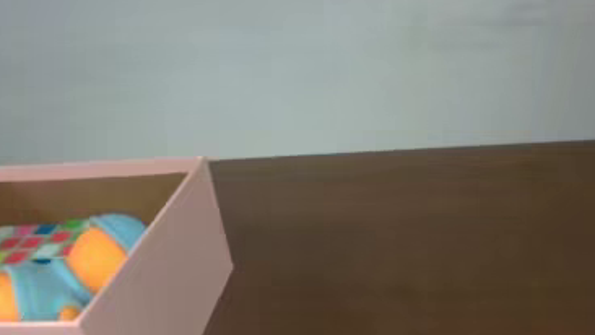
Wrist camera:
Estimate the distance that separates the surface at (x=303, y=313) and the surface at (x=62, y=101). Roughly is fine.
0.44 m

How far off is the surface at (x=368, y=13) from the surface at (x=82, y=317)? Roughly is fine.
0.43 m

At what distance from the camera does the surface at (x=368, y=13) appear? Roughly is fine.
0.56 m

